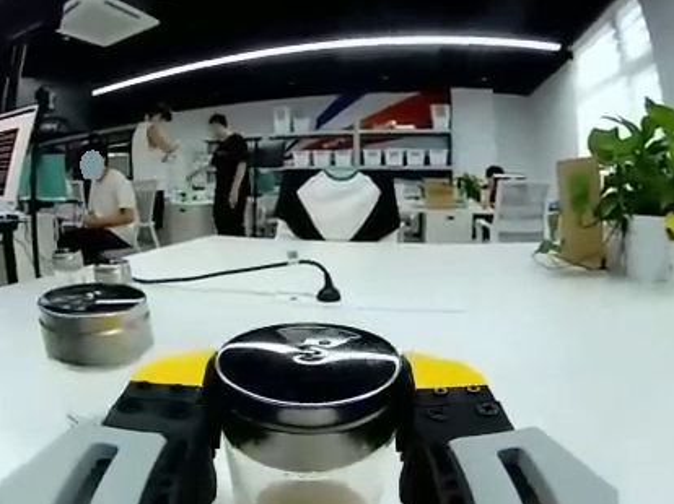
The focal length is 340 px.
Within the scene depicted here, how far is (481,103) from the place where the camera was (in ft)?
14.057

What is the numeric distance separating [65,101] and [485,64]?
4.844 m

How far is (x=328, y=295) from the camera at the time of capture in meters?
0.506

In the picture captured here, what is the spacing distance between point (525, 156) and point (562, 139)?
2.764ft

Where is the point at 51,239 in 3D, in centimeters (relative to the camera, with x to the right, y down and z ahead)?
(-178.9, -0.1, 162.2)

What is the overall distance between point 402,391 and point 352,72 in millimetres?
5155

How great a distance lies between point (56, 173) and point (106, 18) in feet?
6.010

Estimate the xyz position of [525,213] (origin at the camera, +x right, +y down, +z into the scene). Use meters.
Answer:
(1.329, -0.224, 2.157)

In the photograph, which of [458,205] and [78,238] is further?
[458,205]

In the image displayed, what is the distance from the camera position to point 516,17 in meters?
2.589

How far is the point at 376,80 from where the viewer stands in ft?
15.045

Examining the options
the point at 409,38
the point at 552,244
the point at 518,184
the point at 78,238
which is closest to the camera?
the point at 552,244

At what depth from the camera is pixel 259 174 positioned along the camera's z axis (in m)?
3.911

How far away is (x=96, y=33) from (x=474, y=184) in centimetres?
382.8

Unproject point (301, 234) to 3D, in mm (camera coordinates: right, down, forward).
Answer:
(-128, -62, 1256)

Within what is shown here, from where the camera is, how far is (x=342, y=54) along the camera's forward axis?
158.47 inches

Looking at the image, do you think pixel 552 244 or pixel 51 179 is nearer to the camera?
pixel 552 244

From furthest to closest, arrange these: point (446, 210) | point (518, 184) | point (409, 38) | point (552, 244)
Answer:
point (409, 38), point (446, 210), point (518, 184), point (552, 244)

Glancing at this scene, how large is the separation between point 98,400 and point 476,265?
0.756 meters

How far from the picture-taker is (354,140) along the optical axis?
4.746 meters

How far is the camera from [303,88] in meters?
4.712

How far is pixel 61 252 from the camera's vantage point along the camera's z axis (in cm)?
34.1

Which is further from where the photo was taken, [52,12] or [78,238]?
[78,238]
